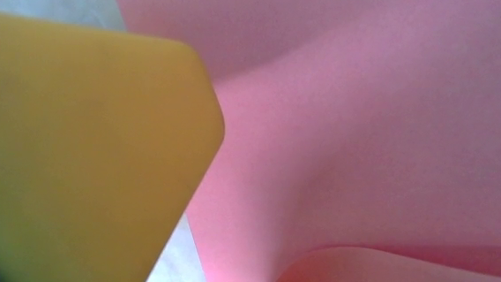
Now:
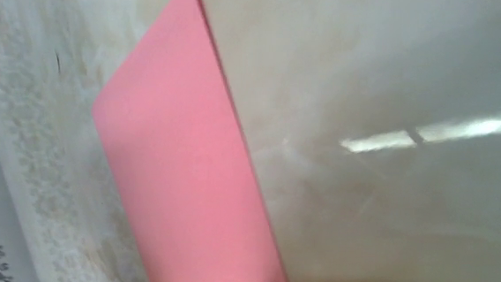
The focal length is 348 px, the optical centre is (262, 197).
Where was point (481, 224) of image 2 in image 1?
out of view
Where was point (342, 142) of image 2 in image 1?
out of view
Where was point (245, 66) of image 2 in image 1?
out of view
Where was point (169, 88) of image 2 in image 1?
out of view
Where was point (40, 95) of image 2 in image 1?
out of view
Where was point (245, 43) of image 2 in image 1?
out of view
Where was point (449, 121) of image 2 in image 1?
out of view
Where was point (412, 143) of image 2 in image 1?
out of view
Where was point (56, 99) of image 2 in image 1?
out of view
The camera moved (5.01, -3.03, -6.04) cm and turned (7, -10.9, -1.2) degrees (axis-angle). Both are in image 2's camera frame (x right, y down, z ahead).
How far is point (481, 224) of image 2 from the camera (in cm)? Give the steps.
Match in image 1: out of view, so can't triangulate
Depth ≈ 4.9 cm
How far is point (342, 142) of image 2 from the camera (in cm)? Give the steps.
Match in image 1: out of view, so can't triangulate
Depth ≈ 6.3 cm
